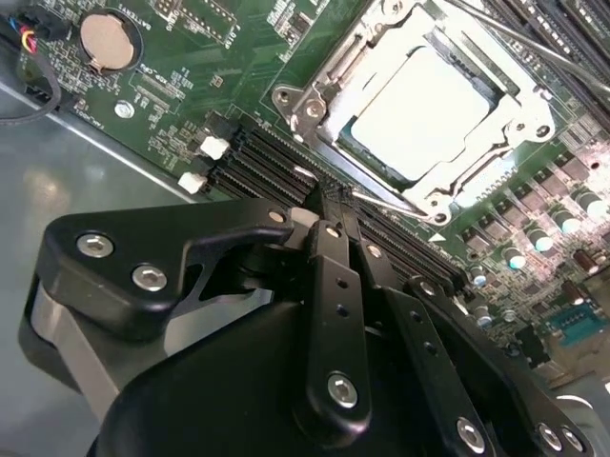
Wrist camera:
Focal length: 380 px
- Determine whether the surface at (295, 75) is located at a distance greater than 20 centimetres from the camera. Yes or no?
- no
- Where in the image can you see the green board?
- (190, 58)
